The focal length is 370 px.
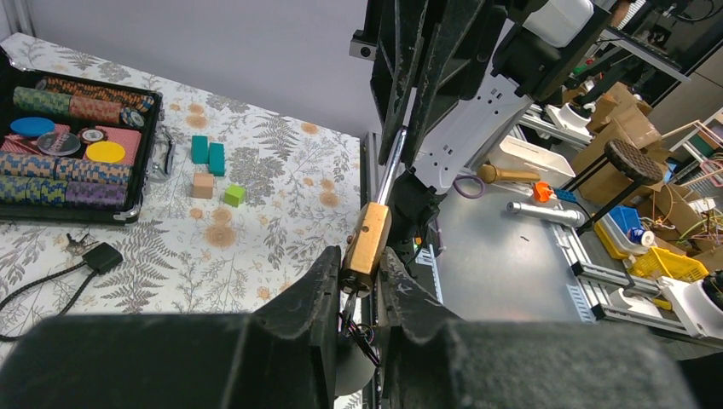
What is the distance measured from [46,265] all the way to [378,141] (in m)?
0.671

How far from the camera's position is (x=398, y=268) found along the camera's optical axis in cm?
11.4

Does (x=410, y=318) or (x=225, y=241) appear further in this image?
(x=225, y=241)

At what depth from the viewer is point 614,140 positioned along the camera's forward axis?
1.967 metres

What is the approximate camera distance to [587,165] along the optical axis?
7.477 ft

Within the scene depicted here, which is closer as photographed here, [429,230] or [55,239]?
[55,239]

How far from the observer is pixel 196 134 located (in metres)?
0.698

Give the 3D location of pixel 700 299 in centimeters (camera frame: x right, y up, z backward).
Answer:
(77.7, -21.0, -83.6)

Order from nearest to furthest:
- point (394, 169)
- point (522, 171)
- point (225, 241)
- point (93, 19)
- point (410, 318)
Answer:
point (410, 318) < point (394, 169) < point (225, 241) < point (93, 19) < point (522, 171)

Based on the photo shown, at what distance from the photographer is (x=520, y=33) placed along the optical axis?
487 mm

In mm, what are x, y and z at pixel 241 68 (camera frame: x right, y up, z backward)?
(-265, 306, -797)

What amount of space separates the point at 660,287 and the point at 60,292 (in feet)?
3.920

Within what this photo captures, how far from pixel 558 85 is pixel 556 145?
1.037 m

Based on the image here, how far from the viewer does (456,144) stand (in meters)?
0.561

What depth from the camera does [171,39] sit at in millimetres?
748

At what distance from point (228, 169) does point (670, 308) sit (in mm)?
1076

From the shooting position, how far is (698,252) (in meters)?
2.703

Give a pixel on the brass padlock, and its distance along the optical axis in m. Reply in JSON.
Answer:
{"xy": [367, 243], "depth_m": 0.124}
